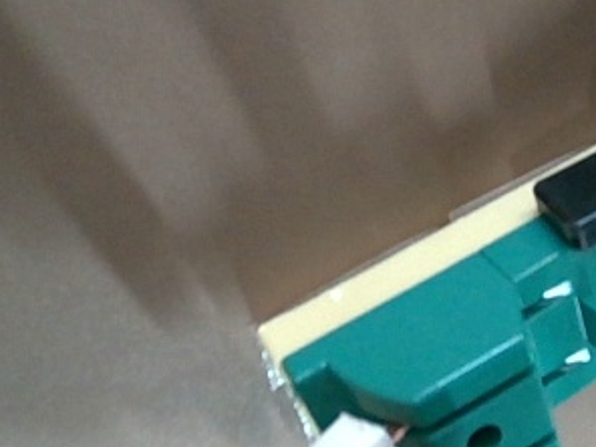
Question: Where along the depth axis is the spot at (x=556, y=158), counting from the camera? A rough figure will do. Tell me briefly.
Answer: The spot at (x=556, y=158) sits 0.19 m from the camera.

Question: camera to the spot at (x=345, y=123) distance pls
A rough figure will do. Tell me briefly.
Answer: The spot at (x=345, y=123) is at a depth of 0.17 m.

Question: Range to the spot at (x=431, y=160)? A rough figure will do. Tell me briefly.
Answer: The spot at (x=431, y=160) lies at roughly 0.18 m from the camera.

Question: What's the distance from my viewpoint to the spot at (x=154, y=1)? A rough figure will do. Tell me briefly.
Answer: The range from the camera to the spot at (x=154, y=1) is 0.15 m.

Question: I want to know how far the spot at (x=93, y=216) is from the camera. A rough figure will do. Tell me briefly.
Answer: From the lens, the spot at (x=93, y=216) is about 0.16 m away.

